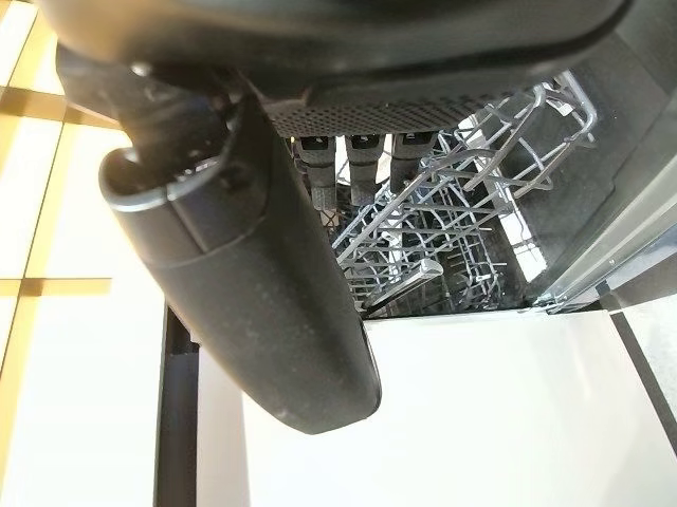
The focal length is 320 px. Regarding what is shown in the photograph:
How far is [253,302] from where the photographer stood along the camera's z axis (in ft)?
0.199

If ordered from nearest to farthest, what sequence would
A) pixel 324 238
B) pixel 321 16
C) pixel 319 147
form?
1. pixel 321 16
2. pixel 324 238
3. pixel 319 147

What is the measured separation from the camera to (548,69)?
0.053m

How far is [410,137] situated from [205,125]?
100 mm

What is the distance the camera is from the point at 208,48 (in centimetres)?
4.7

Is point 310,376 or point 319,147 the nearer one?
point 310,376

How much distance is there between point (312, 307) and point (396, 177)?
12.3cm

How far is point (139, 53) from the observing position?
0.045 m

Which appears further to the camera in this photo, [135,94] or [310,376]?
[310,376]

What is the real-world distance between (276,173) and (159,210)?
0.064ft

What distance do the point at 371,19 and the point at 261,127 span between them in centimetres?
2.3

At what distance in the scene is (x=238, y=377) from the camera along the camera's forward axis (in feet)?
0.237

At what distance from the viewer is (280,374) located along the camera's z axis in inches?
2.79

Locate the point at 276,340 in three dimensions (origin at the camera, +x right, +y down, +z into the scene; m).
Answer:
(-0.013, 0.016, 0.066)

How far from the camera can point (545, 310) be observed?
62.8 cm

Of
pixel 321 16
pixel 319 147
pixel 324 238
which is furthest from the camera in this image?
pixel 319 147

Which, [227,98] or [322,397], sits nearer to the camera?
[227,98]

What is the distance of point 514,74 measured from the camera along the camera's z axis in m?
0.054

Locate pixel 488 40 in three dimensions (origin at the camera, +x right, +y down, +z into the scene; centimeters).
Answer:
(2.2, -3.4, 4.8)

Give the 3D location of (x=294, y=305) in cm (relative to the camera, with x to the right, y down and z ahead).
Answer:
(-0.9, 0.8, 6.4)

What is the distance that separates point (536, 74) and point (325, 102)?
3.7 cm

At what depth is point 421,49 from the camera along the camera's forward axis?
49 mm

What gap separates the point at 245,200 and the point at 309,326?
3.0cm
